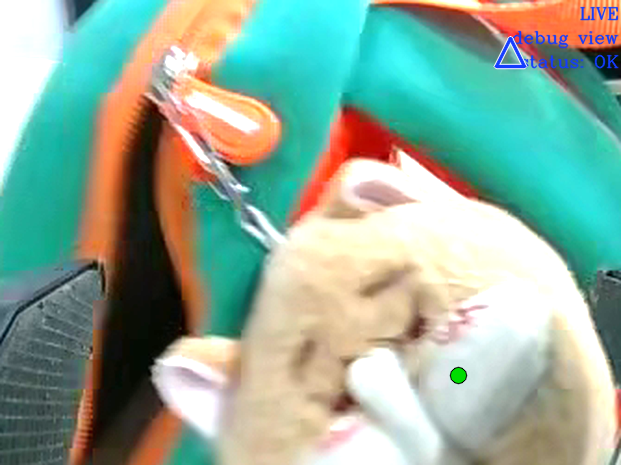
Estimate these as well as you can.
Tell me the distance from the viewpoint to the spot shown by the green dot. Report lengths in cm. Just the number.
10.5
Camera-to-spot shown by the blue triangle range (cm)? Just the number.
17.5
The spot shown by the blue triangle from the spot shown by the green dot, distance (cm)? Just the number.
9.8
